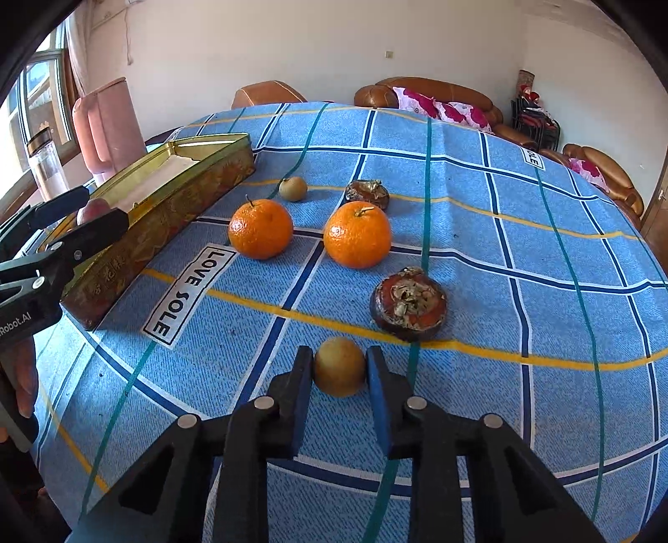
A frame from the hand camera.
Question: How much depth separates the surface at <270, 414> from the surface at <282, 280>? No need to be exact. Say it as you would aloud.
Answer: ninety-eight millimetres

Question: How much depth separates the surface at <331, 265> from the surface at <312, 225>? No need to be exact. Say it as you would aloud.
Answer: thirty-one millimetres

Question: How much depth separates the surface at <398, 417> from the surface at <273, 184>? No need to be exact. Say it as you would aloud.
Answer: one hundred ninety-one millimetres

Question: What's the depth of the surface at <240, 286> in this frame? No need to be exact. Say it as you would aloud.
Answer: one hundred sixty-six millimetres

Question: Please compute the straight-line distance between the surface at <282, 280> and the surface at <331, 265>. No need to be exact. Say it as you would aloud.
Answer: thirty-six millimetres

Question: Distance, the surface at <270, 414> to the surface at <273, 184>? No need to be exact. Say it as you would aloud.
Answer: two hundred fifty millimetres

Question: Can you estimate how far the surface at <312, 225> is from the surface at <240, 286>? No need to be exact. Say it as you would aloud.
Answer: eighty-two millimetres

